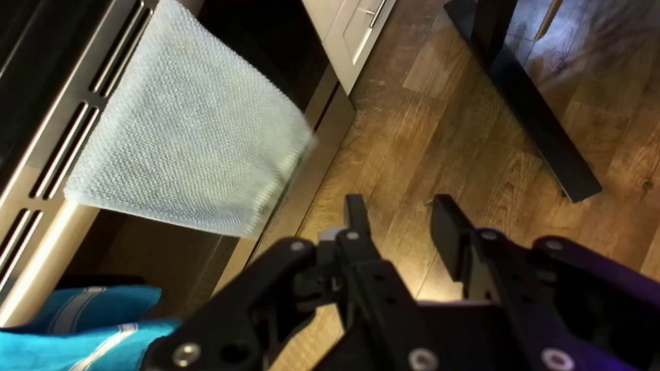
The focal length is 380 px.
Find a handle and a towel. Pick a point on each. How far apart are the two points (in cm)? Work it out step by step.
Handle: at (49, 258), depth ≈ 35.7 cm
Towel: at (191, 129), depth ≈ 47.1 cm
Difference across the image ≈ 16.6 cm
Depth difference = 47.1 - 35.7 = 11.4 cm
Straight-line distance = √(difference across the image² + depth difference²) = √(16.6² + 11.4²) = 20.1 cm
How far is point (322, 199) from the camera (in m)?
1.180
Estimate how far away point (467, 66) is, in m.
1.153
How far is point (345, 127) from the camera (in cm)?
115.6
